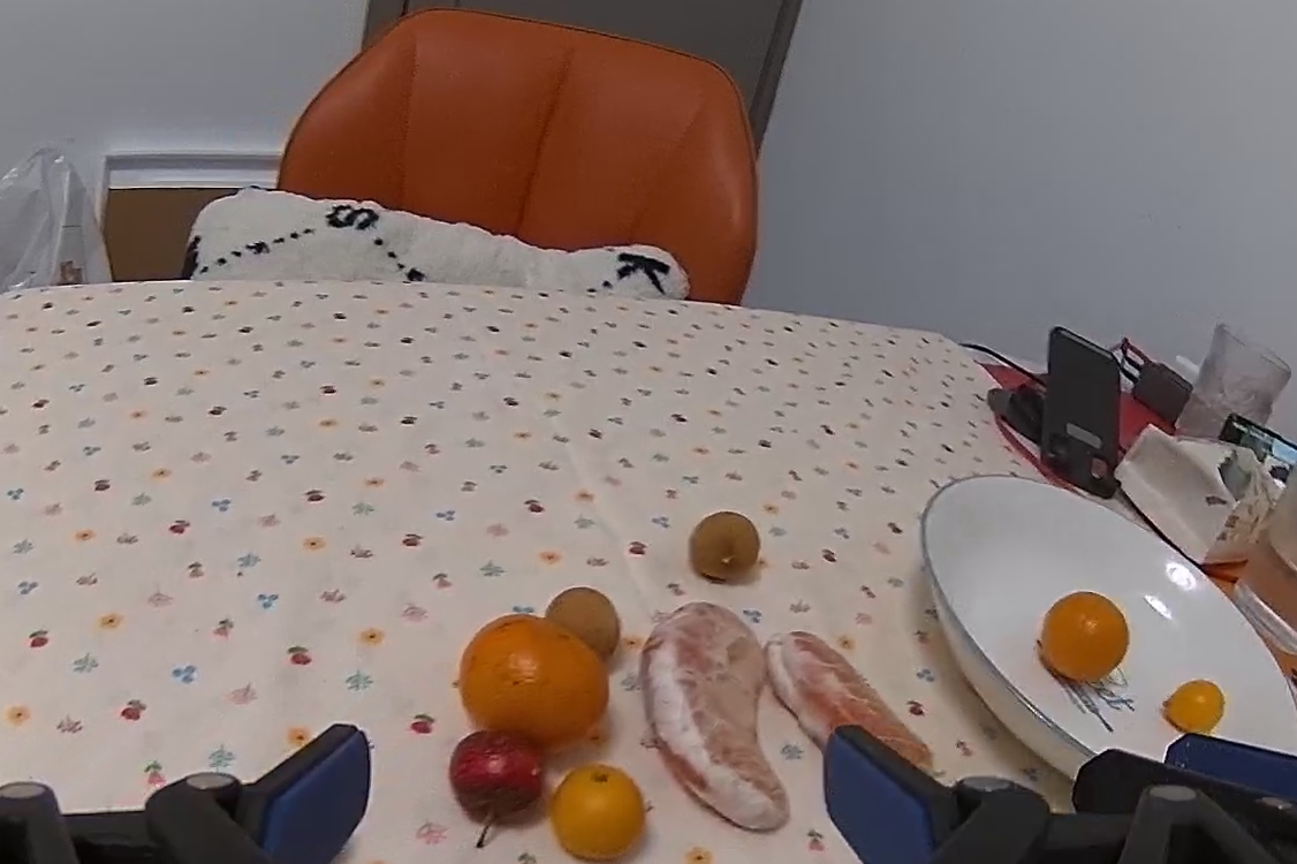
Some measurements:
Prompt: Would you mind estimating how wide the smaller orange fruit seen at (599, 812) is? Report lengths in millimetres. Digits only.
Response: 25

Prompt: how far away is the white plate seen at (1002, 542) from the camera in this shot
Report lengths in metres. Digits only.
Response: 0.377

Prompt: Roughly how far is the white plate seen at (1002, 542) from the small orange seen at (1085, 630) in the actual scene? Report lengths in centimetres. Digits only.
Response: 8.0

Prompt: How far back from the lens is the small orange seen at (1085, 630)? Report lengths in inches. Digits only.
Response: 12.0

